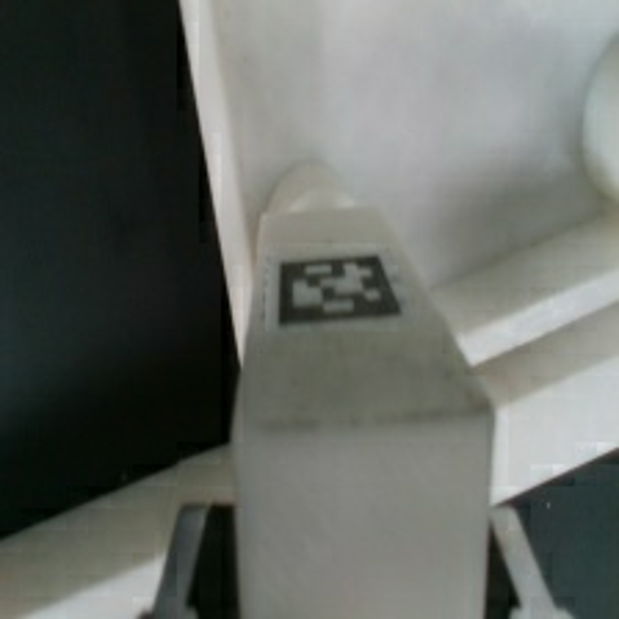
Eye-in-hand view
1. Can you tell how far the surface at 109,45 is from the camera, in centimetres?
12.8
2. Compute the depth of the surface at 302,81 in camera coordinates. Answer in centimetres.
13.7
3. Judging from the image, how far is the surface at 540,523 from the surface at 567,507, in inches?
0.5
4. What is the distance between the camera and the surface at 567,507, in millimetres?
187
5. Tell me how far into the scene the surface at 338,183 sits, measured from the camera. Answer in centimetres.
14.1
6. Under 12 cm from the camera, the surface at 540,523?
No
